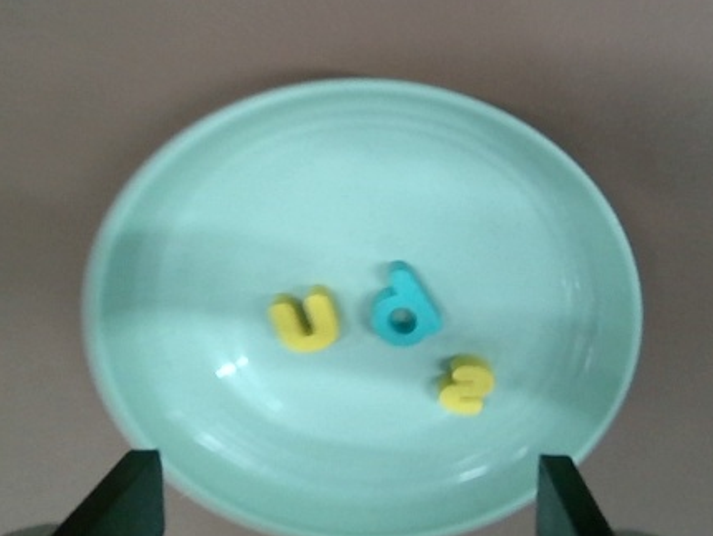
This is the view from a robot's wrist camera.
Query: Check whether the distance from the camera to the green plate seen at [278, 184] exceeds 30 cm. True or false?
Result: False.
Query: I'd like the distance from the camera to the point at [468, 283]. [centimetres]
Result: 24.3 cm.
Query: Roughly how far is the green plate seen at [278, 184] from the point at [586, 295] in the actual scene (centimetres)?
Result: 12.0 cm.
